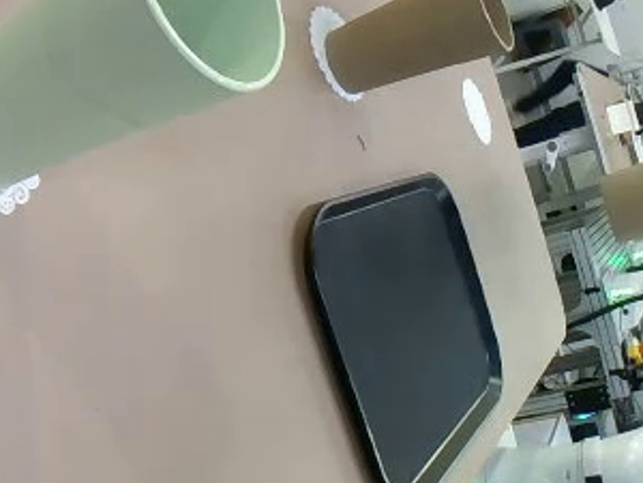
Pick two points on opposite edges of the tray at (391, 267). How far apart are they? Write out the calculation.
Actual size ~ 26.3 cm
Opposite edges: (367, 192), (449, 464)
Size in the image = sqrt((449 - 367)**2 + (464 - 192)**2) = 284 px
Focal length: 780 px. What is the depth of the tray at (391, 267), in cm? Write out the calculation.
Depth = focal length * actual size / size in the image = 780 * 26.3 / 284 = 72.2 cm
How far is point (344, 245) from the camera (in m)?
0.636
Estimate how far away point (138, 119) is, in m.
0.276
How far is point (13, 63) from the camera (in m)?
0.256
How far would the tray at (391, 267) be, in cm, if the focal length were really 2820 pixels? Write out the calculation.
Depth = focal length * actual size / size in the image = 2820 * 26.3 / 284 = 261.1 cm
